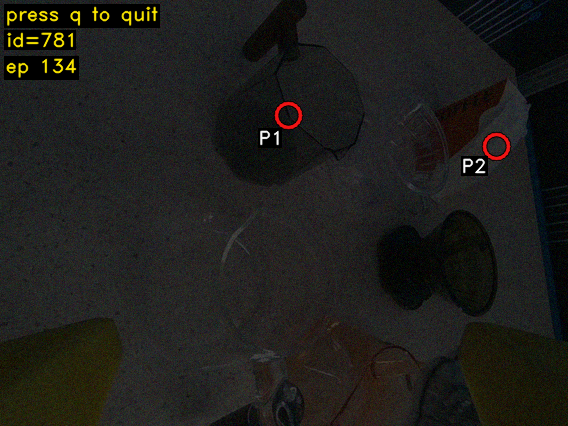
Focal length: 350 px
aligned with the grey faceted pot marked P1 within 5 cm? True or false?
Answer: true
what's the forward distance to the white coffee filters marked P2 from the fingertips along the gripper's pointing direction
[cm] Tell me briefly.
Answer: Close to 34.5 cm.
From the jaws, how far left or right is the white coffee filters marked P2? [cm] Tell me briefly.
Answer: Something like 25.1 cm right.
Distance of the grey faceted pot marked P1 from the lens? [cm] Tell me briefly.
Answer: About 22.8 cm.
